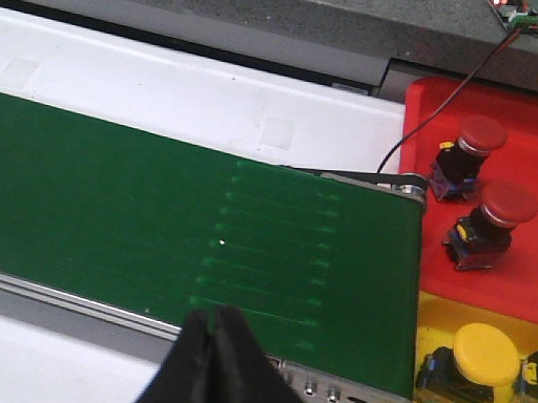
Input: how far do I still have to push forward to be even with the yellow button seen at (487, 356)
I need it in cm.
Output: The yellow button seen at (487, 356): 15.7 centimeters.
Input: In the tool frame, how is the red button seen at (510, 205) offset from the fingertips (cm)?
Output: In gripper coordinates, the offset from the fingertips to the red button seen at (510, 205) is 20.9 centimeters to the right, 5.7 centimeters down and 25.1 centimeters forward.
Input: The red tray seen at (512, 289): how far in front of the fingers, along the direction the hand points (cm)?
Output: Approximately 27.2 centimeters.
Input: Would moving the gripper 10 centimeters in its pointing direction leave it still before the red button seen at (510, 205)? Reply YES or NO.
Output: YES
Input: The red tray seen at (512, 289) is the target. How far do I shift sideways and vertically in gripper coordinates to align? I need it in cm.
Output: Aligning the claw with the red tray seen at (512, 289) in the gripper's frame takes 23.7 centimeters to the right and 13.6 centimeters down.
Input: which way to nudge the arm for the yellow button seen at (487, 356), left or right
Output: Right, I think.
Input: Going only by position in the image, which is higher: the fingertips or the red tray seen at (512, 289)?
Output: In the image, the red tray seen at (512, 289) appears higher than the fingertips.
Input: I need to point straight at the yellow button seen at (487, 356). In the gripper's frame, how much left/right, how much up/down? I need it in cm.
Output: The gripper should go 15.8 centimeters to the right and 11.6 centimeters down.
